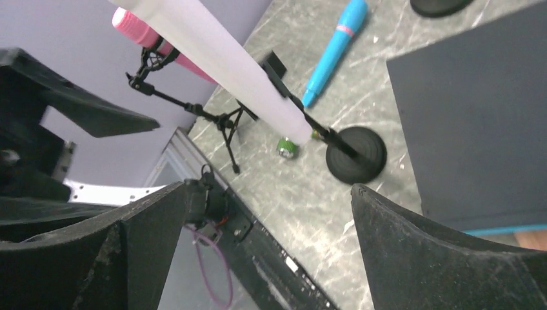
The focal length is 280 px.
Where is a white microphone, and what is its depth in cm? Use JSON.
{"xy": [181, 19], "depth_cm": 17.2}
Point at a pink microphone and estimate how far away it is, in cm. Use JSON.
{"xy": [133, 28], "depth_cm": 41.4}
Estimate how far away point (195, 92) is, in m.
0.786
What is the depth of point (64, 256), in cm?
6.6
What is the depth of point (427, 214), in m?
0.381
